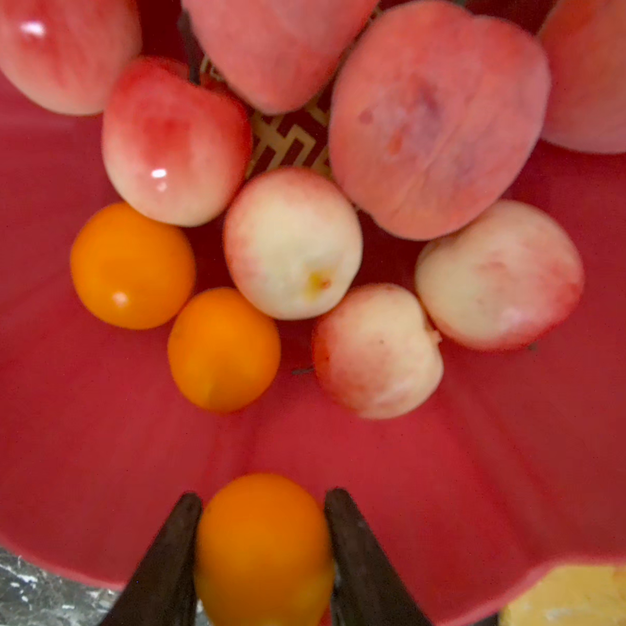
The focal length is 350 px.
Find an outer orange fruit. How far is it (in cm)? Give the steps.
Pixel: (263, 542)
Edges: (196, 550), (330, 550)
Apparent span = 330 − 196 = 134 px
True span ≈ 3.0 cm
Depth = focal length × true span / apparent span = 350 × 3.0 / 134 = 7.8 cm
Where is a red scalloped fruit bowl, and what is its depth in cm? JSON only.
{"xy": [584, 448], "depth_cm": 8.7}
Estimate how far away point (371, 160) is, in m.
0.07
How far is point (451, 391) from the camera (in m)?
0.10
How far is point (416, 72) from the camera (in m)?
0.06
